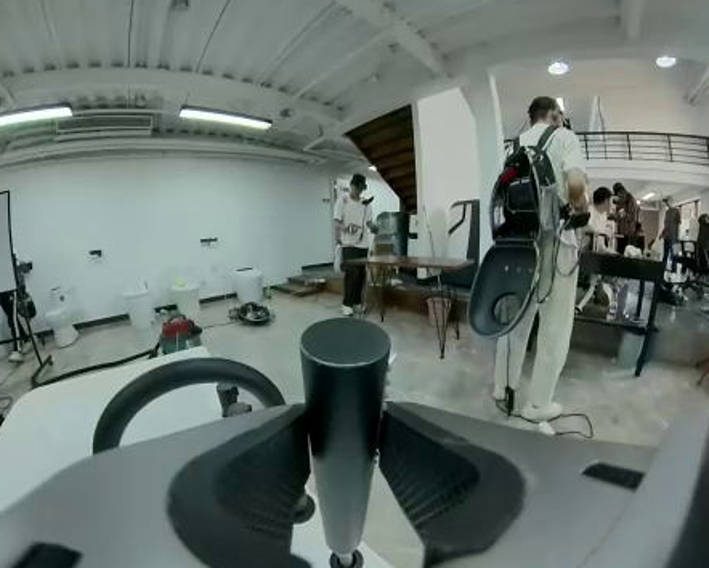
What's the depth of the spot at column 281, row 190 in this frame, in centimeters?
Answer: 459.2 cm
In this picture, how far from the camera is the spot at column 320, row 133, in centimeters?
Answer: 384.0 cm
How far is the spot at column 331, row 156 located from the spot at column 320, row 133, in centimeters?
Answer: 85.2 cm
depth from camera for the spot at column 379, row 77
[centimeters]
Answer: 250.9 cm
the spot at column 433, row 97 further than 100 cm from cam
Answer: Yes
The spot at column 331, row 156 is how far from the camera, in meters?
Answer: 4.684 m
